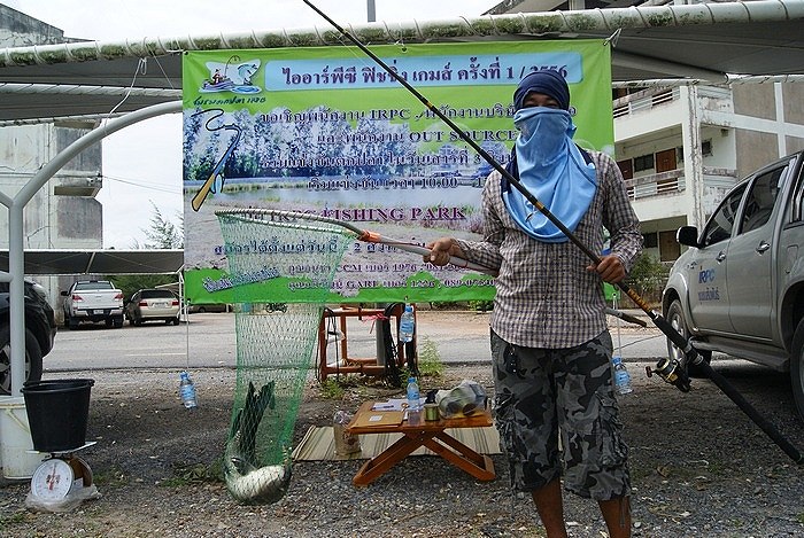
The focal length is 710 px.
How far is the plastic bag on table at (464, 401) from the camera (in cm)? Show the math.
Opposite edges: (438, 406), (486, 392)
Real size: about 29.6 cm
Size in the image = sqrt((486 - 438)^2 + (406 - 392)^2) = 50 px
Distance from the camera = focal length * real size / size in the image = 710 * 29.6 / 50 = 420.3 cm
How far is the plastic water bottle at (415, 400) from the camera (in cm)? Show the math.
Opposite edges: (412, 376), (415, 424)
Real size: about 29.6 cm
Size in the image = sqrt((415 - 412)^2 + (424 - 376)^2) = 48 px
Distance from the camera = focal length * real size / size in the image = 710 * 29.6 / 48 = 437.8 cm
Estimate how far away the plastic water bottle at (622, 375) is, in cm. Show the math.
Opposite edges: (618, 355), (624, 394)
Real size: about 29.7 cm
Size in the image = sqrt((624 - 618)^2 + (394 - 355)^2) = 39 px
Distance from the camera = focal length * real size / size in the image = 710 * 29.7 / 39 = 540.7 cm
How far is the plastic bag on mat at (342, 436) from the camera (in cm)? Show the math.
Opposite edges: (340, 410), (347, 458)
Real size: about 31.8 cm
Size in the image = sqrt((347 - 340)^2 + (458 - 410)^2) = 49 px
Distance from the camera = focal length * real size / size in the image = 710 * 31.8 / 49 = 460.8 cm
